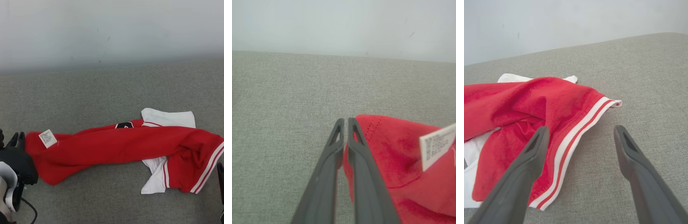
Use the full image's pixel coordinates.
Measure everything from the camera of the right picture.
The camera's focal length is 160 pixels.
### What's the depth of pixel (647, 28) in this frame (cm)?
about 54.4 cm

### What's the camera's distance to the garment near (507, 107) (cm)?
about 19.2 cm

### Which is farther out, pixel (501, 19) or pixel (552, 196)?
pixel (501, 19)

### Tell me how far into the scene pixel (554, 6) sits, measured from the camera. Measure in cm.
about 49.7 cm

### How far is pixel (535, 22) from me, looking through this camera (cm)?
about 52.5 cm

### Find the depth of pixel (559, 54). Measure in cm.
about 38.3 cm

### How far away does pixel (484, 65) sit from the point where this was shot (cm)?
about 39.7 cm

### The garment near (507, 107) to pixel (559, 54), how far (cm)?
about 23.1 cm

